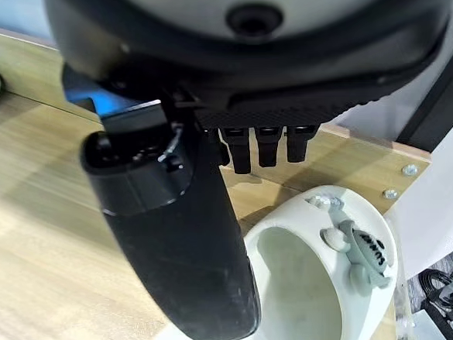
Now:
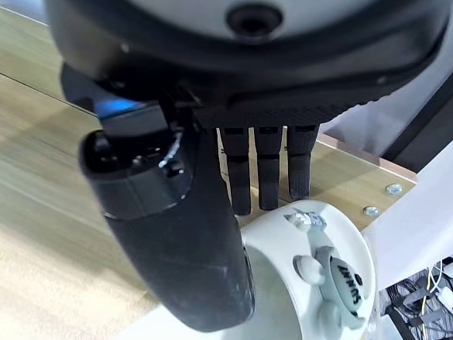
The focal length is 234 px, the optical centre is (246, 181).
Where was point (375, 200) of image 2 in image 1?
[392, 182]
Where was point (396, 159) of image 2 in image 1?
[409, 141]
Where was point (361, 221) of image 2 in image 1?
[381, 204]
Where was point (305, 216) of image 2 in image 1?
[324, 198]
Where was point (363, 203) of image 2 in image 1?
[381, 187]
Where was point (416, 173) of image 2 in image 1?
[429, 152]
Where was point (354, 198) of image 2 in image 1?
[371, 183]
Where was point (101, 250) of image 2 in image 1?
hidden
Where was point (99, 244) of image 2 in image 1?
hidden
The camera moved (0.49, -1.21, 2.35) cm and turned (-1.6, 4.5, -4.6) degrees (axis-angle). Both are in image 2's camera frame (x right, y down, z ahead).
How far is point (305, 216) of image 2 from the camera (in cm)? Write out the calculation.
In image 1: (324, 198)
Lens distortion: small
Corrected for the turn = (324, 198) rotated by (1.6, -4.5, 4.6) degrees = (303, 196)
Disparity in y = 196 - 216 = -20 px
Pixels from centre = 196 - 181 = 15 px
Depth = (focal length × move down - pixels from centre × move ahead) / disparity = (234 × (-1.21) - 15 × 2.35) / (-20) = (-283.14 - 35.25) / (-20) = -318.39 / (-20) = 15.9 cm
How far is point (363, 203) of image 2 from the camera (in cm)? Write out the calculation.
In image 1: (381, 187)
Lens distortion: small
Corrected for the turn = (381, 187) rotated by (1.6, -4.5, 4.6) degrees = (357, 190)
Disparity in y = 190 - 203 = -13 px
Pixels from centre = 190 - 181 = 9 px
Depth = (focal length × move down - pixels from centre × move ahead) / disparity = (234 × (-1.21) - 9 × 2.35) / (-13) = (-283.14 - 21.15) / (-13) = -304.29 / (-13) = 23.4 cm
